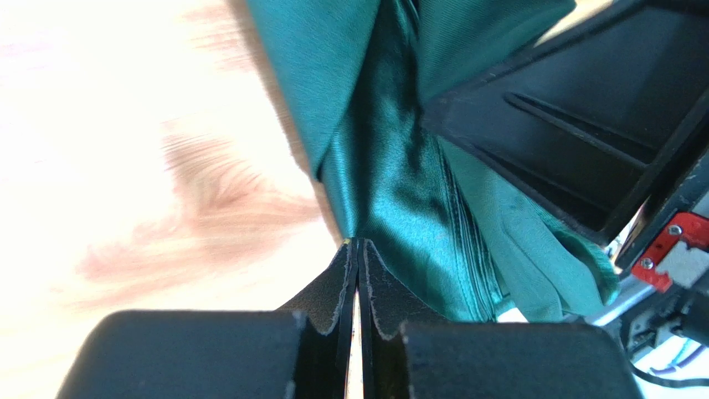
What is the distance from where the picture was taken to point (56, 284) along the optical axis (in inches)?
5.20

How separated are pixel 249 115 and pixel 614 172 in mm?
126

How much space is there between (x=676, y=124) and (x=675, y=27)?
0.075ft

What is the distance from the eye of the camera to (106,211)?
0.433ft

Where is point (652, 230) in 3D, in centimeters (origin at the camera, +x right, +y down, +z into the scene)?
(7.3, 0.7, 8.9)

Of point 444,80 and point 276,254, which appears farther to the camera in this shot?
point 276,254

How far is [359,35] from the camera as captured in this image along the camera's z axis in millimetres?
142

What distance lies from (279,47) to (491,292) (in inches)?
7.21

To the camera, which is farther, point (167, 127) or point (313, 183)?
point (313, 183)

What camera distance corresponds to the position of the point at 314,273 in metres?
0.179

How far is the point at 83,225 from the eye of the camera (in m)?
0.130

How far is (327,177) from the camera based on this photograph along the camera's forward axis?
0.523 ft

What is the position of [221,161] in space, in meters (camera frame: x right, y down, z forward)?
(-0.055, -0.017, 0.144)

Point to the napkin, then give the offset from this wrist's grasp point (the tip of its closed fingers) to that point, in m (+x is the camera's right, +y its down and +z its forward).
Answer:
[391, 166], offset (0.016, -0.036, 0.021)

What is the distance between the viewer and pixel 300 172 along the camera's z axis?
0.160 metres

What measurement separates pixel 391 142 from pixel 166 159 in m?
0.094

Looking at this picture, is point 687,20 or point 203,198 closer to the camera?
point 687,20

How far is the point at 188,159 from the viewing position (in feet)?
0.454
